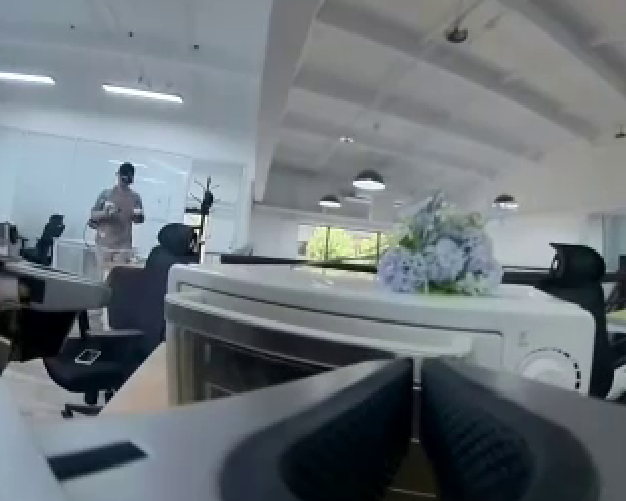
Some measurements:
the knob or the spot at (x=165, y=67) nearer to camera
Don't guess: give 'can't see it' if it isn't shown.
the knob
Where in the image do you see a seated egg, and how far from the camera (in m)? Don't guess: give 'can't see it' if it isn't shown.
can't see it
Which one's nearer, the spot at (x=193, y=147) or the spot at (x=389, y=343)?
the spot at (x=389, y=343)
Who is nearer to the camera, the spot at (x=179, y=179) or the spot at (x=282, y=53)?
the spot at (x=282, y=53)
